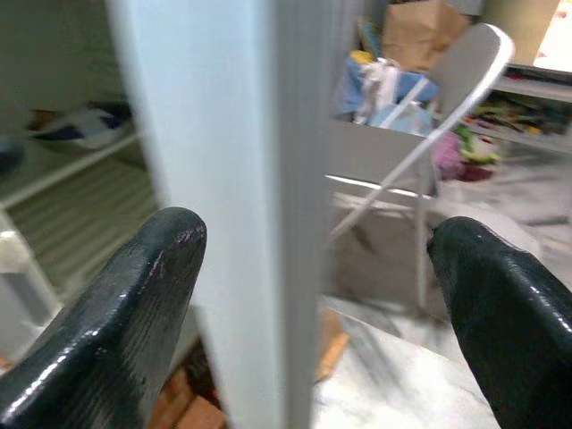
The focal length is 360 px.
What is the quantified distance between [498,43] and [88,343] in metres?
0.887

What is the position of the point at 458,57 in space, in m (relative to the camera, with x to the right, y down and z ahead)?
(0.428, -0.377, 0.891)

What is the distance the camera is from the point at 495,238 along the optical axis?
0.268 feet

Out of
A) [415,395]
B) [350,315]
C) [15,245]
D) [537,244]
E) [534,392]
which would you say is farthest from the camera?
[537,244]

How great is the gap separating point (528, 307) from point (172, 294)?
0.229 ft

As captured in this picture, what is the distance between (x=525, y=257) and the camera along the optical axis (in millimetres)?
73

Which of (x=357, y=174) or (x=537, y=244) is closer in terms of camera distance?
(x=357, y=174)

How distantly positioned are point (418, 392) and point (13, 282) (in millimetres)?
855

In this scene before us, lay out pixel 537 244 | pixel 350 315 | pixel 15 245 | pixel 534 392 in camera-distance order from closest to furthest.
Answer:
1. pixel 534 392
2. pixel 15 245
3. pixel 350 315
4. pixel 537 244

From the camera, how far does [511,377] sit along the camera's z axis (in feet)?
0.230

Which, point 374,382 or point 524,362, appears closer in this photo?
point 524,362

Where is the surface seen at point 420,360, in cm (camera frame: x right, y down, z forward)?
(34.3, 38.4, 91.6)

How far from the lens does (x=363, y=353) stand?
3.055 ft

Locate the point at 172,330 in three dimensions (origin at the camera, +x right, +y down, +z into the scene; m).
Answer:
(-0.025, 0.027, 0.081)

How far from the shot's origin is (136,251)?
2.81 inches

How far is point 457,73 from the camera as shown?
0.852 meters

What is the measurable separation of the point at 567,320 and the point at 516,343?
0.011 metres

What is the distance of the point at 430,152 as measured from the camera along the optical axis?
0.811 metres

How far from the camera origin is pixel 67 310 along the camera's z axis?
0.060 meters

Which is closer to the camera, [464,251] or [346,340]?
[464,251]

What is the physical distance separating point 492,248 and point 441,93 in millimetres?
942

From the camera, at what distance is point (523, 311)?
6.6 cm

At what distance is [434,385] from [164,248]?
0.979 meters
